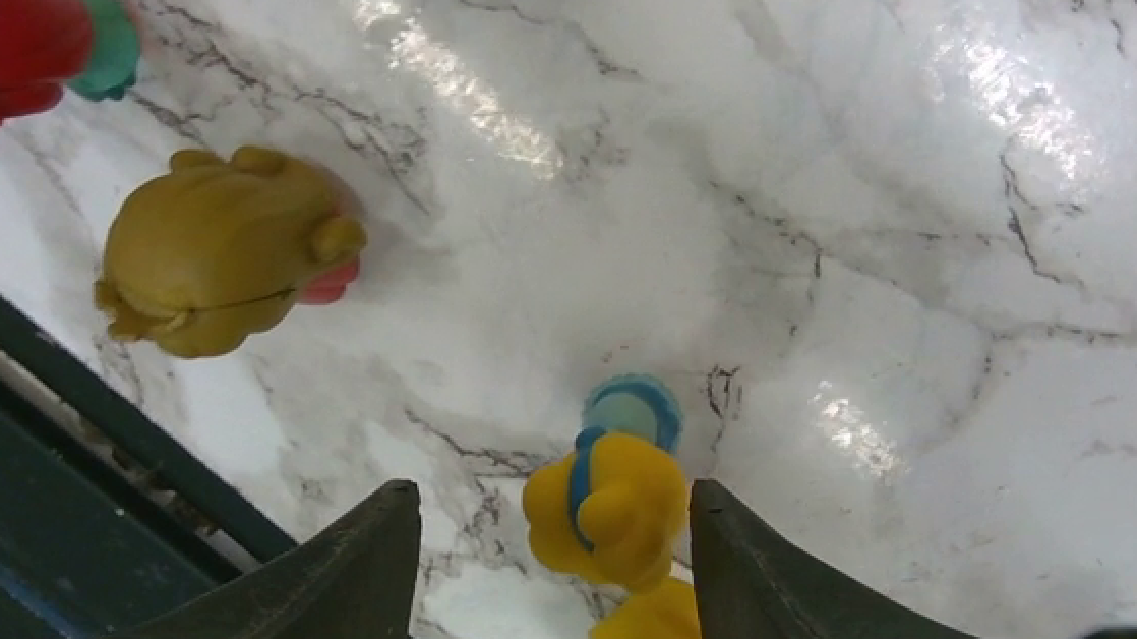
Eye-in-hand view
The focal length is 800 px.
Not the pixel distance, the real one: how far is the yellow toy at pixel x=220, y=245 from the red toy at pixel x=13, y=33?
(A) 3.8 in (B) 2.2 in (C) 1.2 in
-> (B)
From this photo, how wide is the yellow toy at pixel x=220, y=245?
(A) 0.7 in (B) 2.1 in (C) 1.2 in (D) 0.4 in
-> (B)
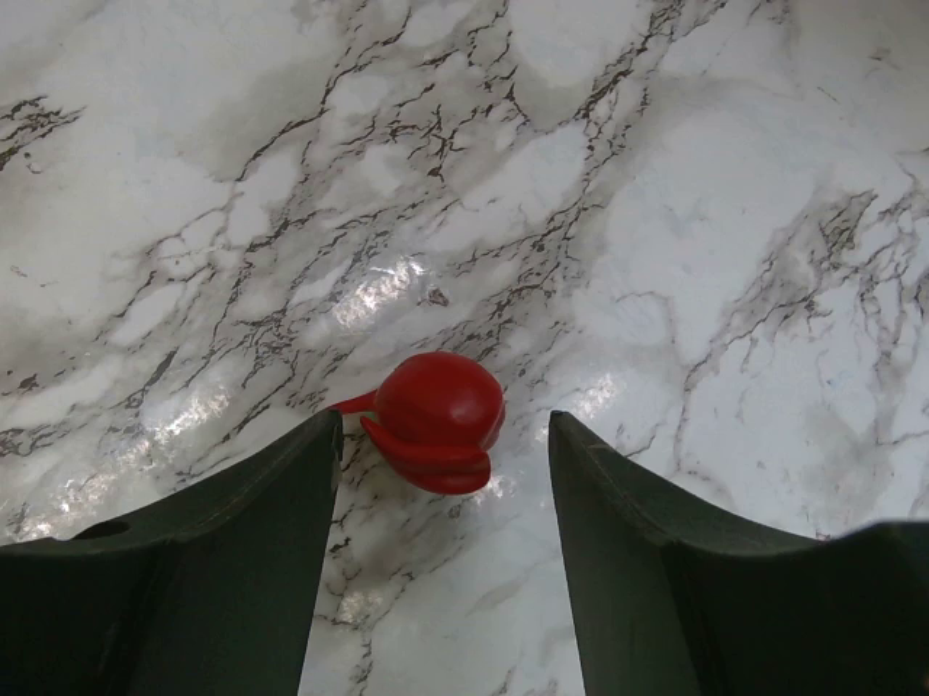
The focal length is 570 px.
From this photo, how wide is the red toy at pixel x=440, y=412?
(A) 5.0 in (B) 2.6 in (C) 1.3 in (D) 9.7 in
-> (C)
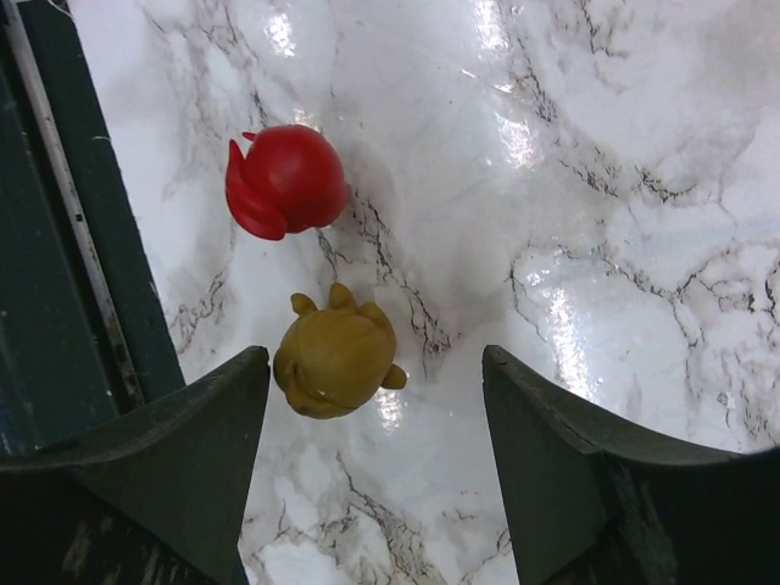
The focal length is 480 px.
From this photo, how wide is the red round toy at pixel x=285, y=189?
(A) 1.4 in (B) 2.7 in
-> (A)
